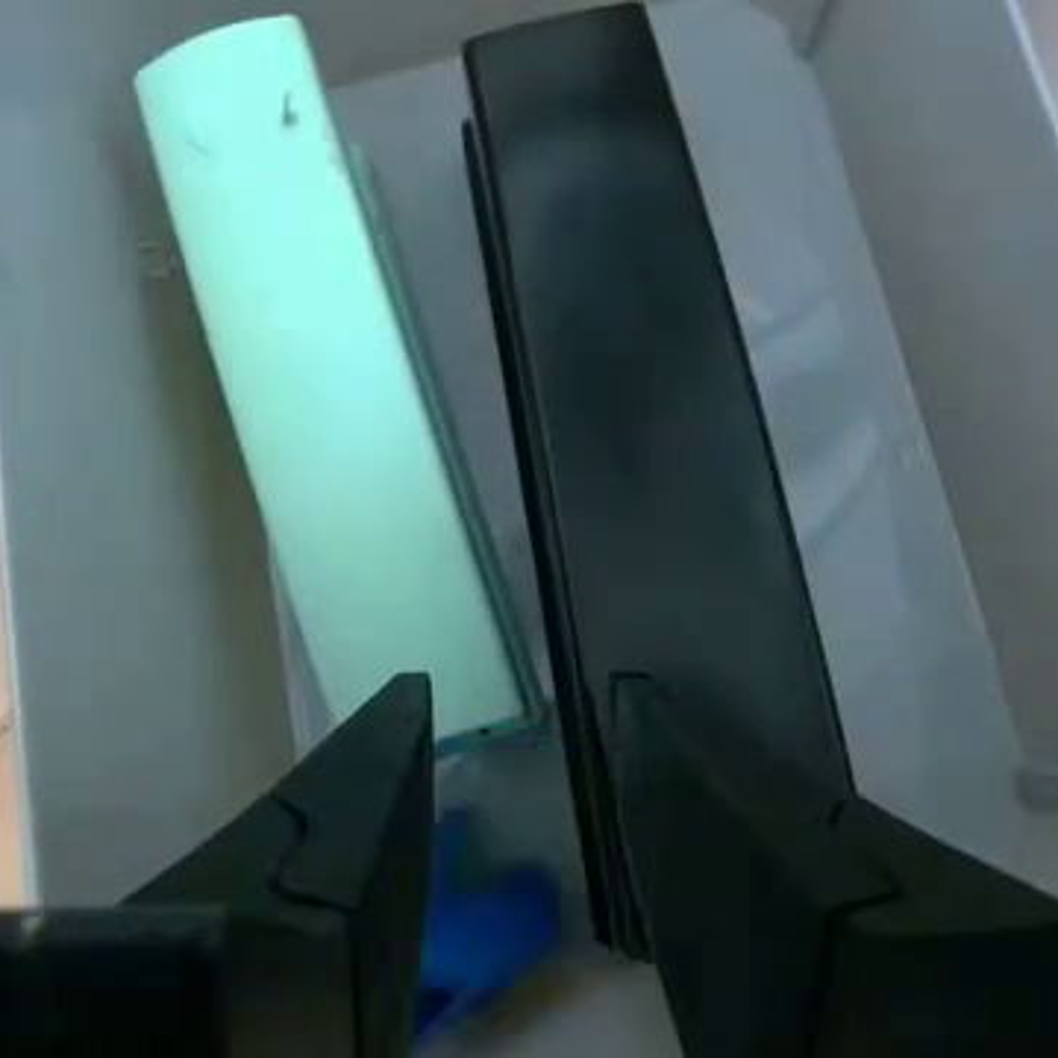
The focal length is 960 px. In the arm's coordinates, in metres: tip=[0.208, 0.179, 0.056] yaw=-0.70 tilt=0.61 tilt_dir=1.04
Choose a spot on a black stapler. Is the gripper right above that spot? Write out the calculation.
Black stapler: pixel (656, 439)
Spot straight below the gripper: (520, 713)
Gap right in the picture ≈ 0.019 m
Gap up in the picture ≈ 0.034 m
Picture right, in the arm's axes = (cos(yaw), sin(yaw)) = (cos(-0.70), sin(-0.70)) = (0.765, -0.644)
Picture up, in the arm's axes = (-sin(yaw), cos(yaw)) = (0.644, 0.765)
Move = gap right × picture right + gap up × picture up = 0.019 × (0.765, -0.644) + 0.034 × (0.644, 0.765) = (0.036, 0.014) m
Goal = tip + move = (0.208, 0.179) + (0.036, 0.014) = (0.244, 0.193) m
Distance to move = √(0.036² + 0.014²) = 0.039 m
Lined up (within 0.02 m)? 0.039 ≥ 0.02, so no
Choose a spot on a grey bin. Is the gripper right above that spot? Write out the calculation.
Grey bin: pixel (66, 439)
Spot straight below the gripper: (520, 713)
Gap right in the picture ≈ -0.056 m
Gap up in the picture ≈ 0.034 m
Picture right, in the arm's axes = (cos(yaw), sin(yaw)) = (cos(-0.70), sin(-0.70)) = (0.765, -0.644)
Picture up, in the arm's axes = (-sin(yaw), cos(yaw)) = (0.644, 0.765)
Move = gap right × picture right + gap up × picture up = -0.056 × (0.765, -0.644) + 0.034 × (0.644, 0.765) = (-0.021, 0.062) m
Goal = tip + move = (0.208, 0.179) + (-0.021, 0.062) = (0.187, 0.241) m
Distance to move = √((-0.021)² + 0.062²) = 0.065 m
Lined up (within 0.02 m)? 0.065 ≥ 0.02, so no
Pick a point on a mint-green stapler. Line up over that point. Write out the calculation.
Mint-green stapler: pixel (324, 415)
Spot straight below the gripper: (520, 713)
Gap right in the picture ≈ -0.026 m
Gap up in the picture ≈ 0.042 m
Picture right, in the arm's axes = (cos(yaw), sin(yaw)) = (cos(-0.70), sin(-0.70)) = (0.765, -0.644)
Picture up, in the arm's axes = (-sin(yaw), cos(yaw)) = (0.644, 0.765)
Move = gap right × picture right + gap up × picture up = -0.026 × (0.765, -0.644) + 0.042 × (0.644, 0.765) = (0.007, 0.049) m
Goal = tip + move = (0.208, 0.179) + (0.007, 0.049) = (0.215, 0.228) m
Distance to move = √(0.007² + 0.049²) = 0.049 m
Lined up before moving (within 0.02 m)? 0.049 ≥ 0.02, so no
